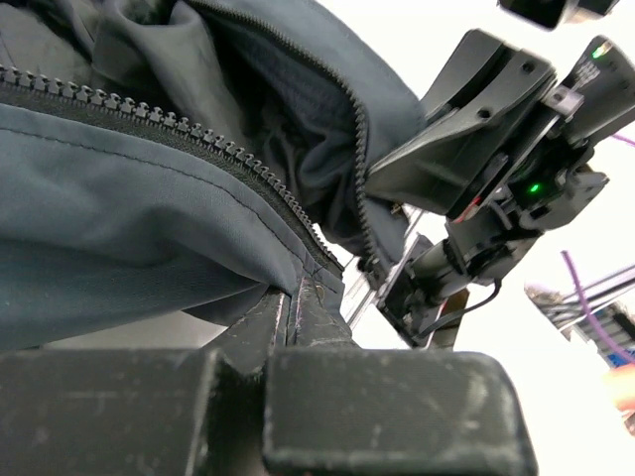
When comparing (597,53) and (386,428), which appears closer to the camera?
(386,428)

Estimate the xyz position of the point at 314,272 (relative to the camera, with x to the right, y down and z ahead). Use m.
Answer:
(0.001, 0.011, 0.138)

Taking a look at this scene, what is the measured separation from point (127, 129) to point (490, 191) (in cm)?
21.3

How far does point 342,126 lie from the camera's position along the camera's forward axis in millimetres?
190

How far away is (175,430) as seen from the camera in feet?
0.108

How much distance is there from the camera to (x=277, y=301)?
11.3cm

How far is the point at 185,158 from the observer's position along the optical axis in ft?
0.347

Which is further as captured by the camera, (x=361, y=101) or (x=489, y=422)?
(x=361, y=101)

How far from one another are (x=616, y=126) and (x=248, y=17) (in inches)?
10.32

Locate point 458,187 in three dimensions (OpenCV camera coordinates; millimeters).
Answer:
(89, -32, 232)

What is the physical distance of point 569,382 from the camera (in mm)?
608

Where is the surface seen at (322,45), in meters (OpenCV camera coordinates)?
(0.006, -0.095, 0.187)

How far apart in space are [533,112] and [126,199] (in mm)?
219

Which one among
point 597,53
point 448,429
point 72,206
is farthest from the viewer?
point 597,53

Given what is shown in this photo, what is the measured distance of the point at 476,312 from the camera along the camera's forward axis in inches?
22.15

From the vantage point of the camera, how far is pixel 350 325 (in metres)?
0.386

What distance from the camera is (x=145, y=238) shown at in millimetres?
112

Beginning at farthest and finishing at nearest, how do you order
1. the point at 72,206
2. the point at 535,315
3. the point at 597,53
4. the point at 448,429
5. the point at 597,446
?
the point at 535,315
the point at 597,446
the point at 597,53
the point at 72,206
the point at 448,429

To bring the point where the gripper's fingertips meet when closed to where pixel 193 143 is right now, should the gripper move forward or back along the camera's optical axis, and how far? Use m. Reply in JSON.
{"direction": "back", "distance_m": 0.040}

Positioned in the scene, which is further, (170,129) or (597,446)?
(597,446)

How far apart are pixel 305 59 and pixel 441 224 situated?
513mm

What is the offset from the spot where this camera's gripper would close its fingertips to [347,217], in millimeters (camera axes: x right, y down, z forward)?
(26, -30, 60)

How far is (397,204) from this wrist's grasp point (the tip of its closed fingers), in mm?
102

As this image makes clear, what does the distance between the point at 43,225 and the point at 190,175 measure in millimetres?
42

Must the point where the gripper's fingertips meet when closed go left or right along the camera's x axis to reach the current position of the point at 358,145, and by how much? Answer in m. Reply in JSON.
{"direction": "right", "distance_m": 0.029}

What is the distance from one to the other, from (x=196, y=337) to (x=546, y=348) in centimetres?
58.8

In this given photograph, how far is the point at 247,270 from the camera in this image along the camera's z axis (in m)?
0.114
